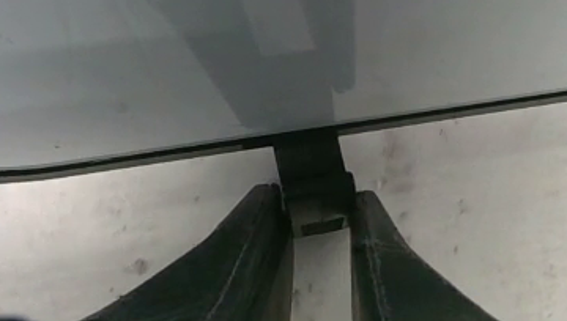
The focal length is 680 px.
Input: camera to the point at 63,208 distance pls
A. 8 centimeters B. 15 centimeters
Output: B.
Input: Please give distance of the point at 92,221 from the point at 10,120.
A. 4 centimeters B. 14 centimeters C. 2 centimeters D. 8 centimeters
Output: A.
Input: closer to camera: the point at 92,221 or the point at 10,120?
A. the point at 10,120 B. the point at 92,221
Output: A.
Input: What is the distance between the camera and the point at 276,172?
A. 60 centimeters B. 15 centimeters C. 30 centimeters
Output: B.
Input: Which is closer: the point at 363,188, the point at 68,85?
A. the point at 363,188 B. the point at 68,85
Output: B.
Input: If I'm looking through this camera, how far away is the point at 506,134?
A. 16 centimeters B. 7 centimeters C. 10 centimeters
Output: A.
